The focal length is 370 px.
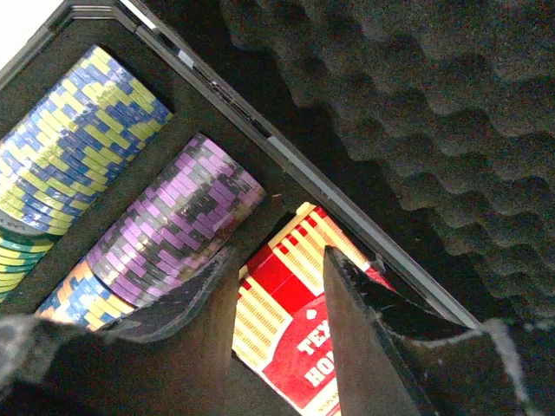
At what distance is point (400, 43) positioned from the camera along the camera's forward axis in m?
0.115

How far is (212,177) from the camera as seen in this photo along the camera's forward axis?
0.469 feet

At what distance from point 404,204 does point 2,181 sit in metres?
0.156

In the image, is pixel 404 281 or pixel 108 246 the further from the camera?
pixel 404 281

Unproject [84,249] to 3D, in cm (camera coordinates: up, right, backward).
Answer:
(-1.7, -7.8, -15.1)

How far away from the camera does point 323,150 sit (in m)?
0.159

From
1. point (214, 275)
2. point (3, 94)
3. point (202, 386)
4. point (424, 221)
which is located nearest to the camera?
point (202, 386)

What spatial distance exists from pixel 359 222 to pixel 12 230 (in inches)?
5.41

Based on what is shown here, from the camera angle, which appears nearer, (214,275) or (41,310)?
(214,275)

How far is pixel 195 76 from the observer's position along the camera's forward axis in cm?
15.4

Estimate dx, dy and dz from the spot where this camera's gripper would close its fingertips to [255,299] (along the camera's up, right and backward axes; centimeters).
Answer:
(-1.9, -1.0, 0.0)

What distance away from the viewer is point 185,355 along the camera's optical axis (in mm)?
64

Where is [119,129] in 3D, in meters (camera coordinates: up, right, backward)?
(0.029, -0.059, -0.139)

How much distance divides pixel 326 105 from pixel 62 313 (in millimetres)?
130

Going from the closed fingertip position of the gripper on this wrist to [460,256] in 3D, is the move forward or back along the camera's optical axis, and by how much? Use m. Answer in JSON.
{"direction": "forward", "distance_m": 0.028}

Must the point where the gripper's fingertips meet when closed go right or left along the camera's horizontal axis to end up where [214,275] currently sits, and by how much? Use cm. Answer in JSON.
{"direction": "left", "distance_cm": 1.9}

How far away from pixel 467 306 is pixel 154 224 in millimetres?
150

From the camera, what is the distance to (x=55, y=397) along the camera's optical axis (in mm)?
34

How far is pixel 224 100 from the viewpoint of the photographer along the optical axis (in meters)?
0.157

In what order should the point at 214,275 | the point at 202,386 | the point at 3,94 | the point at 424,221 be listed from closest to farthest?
the point at 202,386 → the point at 214,275 → the point at 3,94 → the point at 424,221

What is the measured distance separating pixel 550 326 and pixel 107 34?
0.167m

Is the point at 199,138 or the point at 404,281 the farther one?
the point at 404,281

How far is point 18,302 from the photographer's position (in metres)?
0.147

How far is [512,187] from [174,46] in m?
0.139

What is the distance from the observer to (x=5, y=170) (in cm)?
13.0

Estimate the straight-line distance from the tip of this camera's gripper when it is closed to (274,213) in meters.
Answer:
0.022

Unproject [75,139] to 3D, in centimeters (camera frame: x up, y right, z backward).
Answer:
(2.4, -7.2, -13.3)
